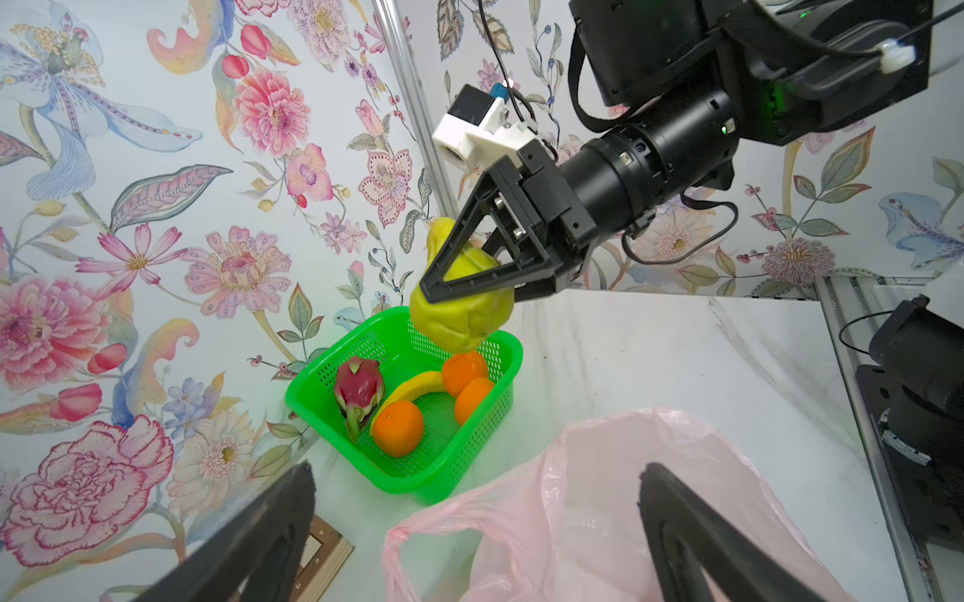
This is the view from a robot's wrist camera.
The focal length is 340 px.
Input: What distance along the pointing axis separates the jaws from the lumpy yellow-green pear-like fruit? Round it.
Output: roughly 5 inches
